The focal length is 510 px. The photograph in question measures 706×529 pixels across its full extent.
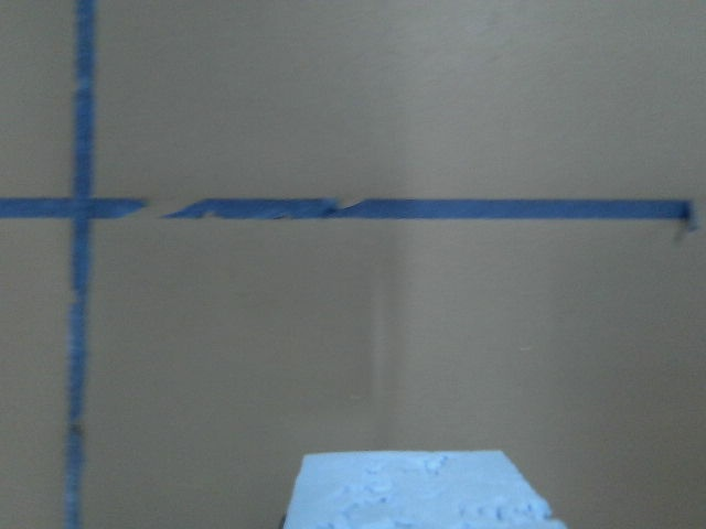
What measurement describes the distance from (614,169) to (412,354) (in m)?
0.142

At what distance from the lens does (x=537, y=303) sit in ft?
0.860

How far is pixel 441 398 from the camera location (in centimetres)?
26.1

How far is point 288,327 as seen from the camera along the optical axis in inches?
10.17

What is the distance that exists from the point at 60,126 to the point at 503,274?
0.236 meters

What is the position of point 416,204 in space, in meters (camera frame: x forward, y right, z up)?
(0.260, 0.032, 0.030)

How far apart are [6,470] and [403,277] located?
0.222m

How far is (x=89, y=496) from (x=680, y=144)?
0.351 m

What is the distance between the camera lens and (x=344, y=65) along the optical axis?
0.851 ft

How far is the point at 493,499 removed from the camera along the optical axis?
127 millimetres

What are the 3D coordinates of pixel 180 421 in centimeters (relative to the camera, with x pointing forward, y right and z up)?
(25.7, -8.8, -8.0)

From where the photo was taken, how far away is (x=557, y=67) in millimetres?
263

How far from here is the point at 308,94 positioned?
0.850 feet

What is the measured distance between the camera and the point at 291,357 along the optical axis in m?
0.258

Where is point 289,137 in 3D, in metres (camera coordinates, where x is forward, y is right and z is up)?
(0.259, -0.033, 0.064)

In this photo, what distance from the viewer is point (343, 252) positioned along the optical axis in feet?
0.851

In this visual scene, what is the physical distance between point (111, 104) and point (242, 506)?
21.3cm

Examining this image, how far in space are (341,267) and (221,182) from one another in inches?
2.93
